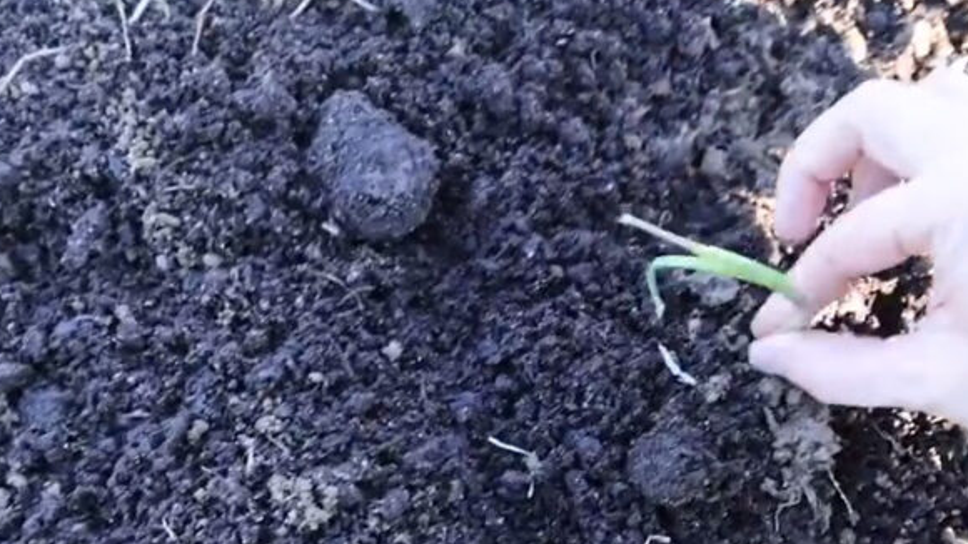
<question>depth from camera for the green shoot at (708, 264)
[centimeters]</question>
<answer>Estimated at 66.6 cm.</answer>
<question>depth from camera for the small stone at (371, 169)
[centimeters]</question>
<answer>Estimated at 68.7 cm.</answer>
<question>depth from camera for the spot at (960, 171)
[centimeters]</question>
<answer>Estimated at 62.2 cm.</answer>
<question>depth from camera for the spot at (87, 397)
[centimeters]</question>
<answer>Estimated at 69.0 cm.</answer>
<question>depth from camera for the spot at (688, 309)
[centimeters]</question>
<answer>Estimated at 69.2 cm.</answer>
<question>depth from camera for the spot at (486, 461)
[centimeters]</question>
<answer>Estimated at 68.7 cm.</answer>
